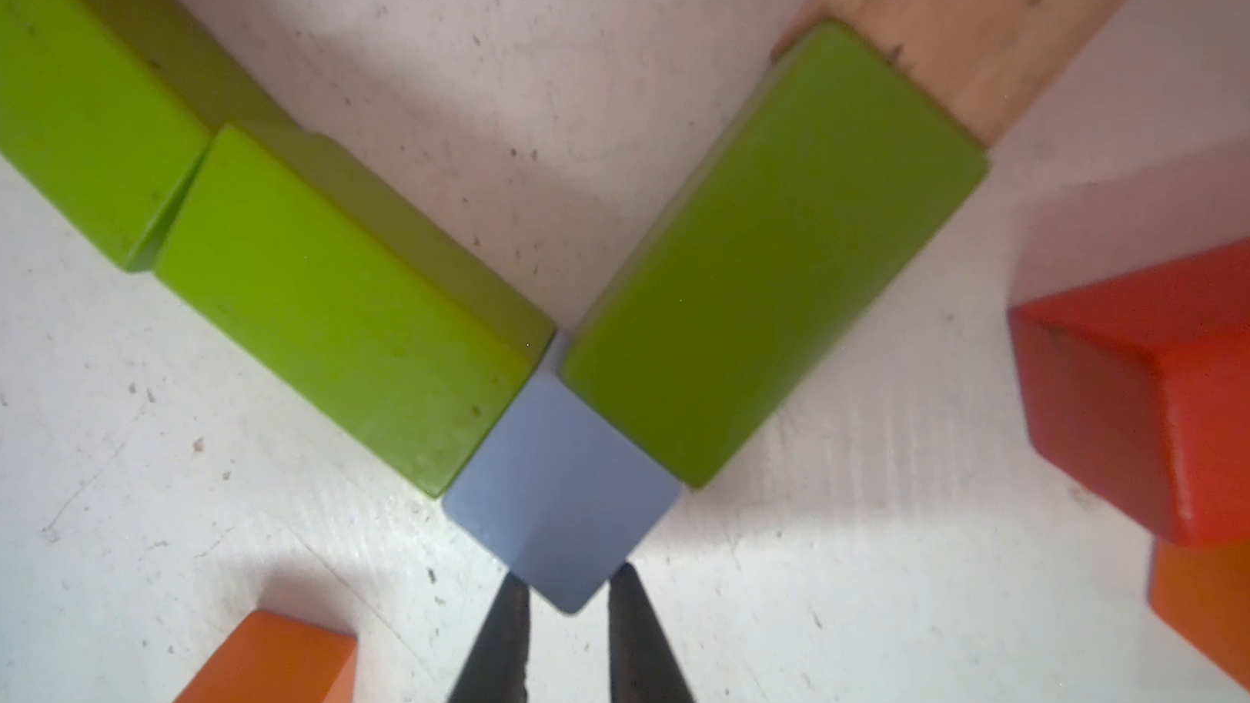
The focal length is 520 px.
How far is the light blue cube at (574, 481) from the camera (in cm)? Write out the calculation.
Physical size ≈ 2.9 cm
Opposite edges: (501, 419), (641, 539)
Size in the image = √((641 - 501)² + (539 - 419)²) = 184 px
Depth = focal length · physical size / size in the image = 520 · 2.9 / 184 = 8.2 cm
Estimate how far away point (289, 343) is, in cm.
8.7
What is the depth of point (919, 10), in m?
0.068
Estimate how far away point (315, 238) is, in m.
0.083
